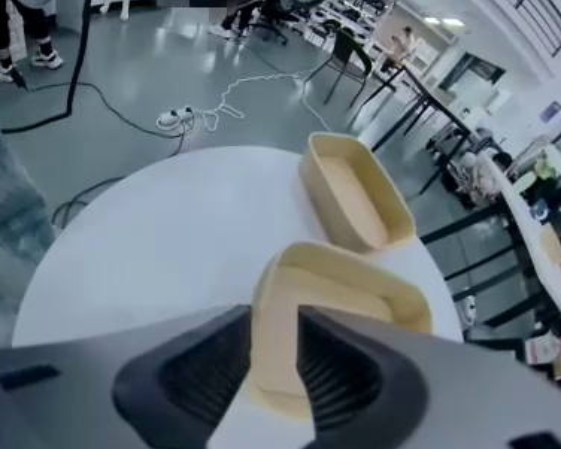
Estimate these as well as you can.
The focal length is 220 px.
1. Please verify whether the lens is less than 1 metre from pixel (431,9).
no
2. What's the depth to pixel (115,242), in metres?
0.172 metres
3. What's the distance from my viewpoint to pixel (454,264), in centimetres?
163.1 centimetres
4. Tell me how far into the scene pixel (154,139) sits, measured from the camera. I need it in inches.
42.7 inches
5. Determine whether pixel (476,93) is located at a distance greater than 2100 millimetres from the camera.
yes
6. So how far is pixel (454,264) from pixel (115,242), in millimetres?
2186 millimetres
